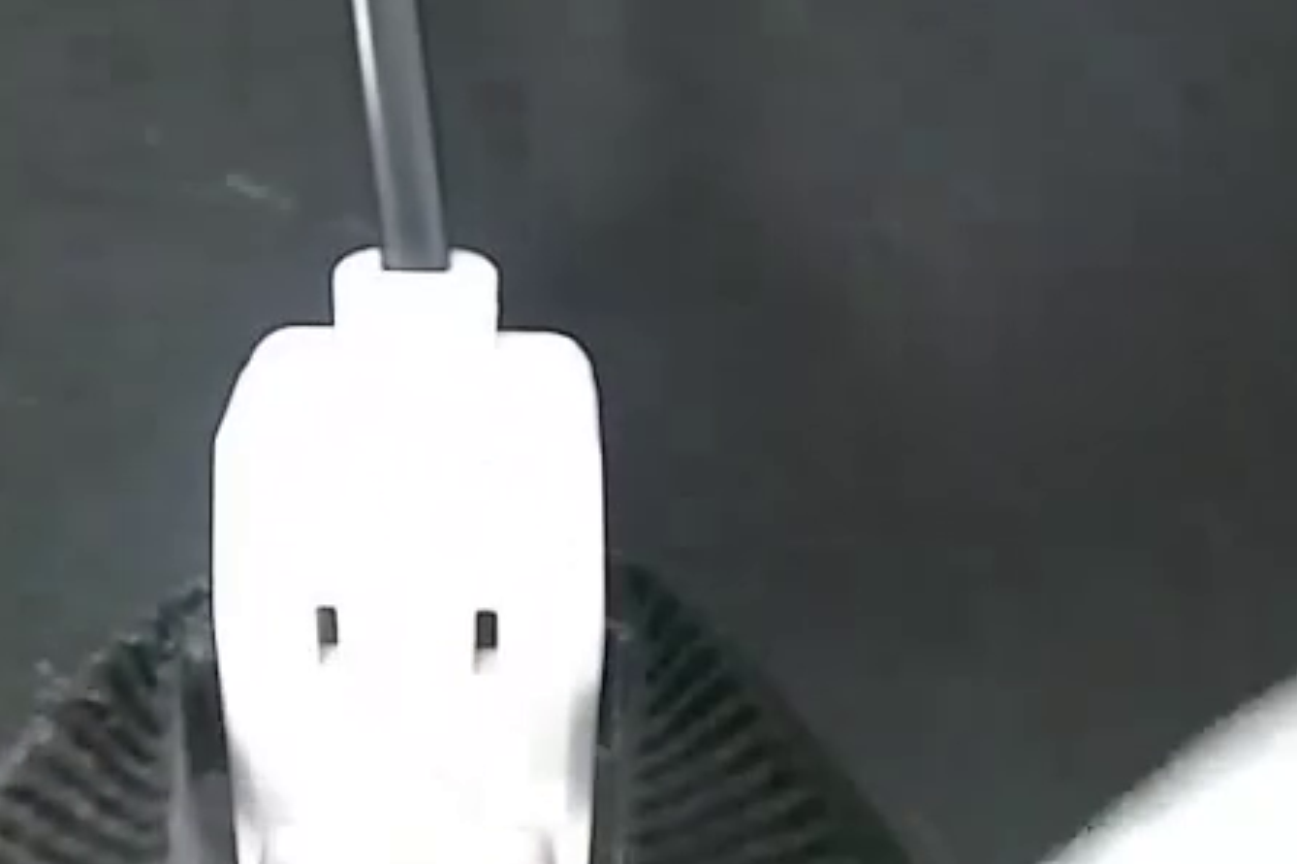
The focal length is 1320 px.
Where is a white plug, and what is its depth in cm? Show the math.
Pixel: (408, 513)
Opposite edges: (225, 701), (597, 701)
Size in pixels = 597 - 225 = 372 px
True size ≈ 3.1 cm
Distance = focal length * true size / size in pixels = 1320 * 3.1 / 372 = 11.0 cm
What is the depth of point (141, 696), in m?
0.11
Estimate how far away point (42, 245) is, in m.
0.14
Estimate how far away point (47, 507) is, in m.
0.15
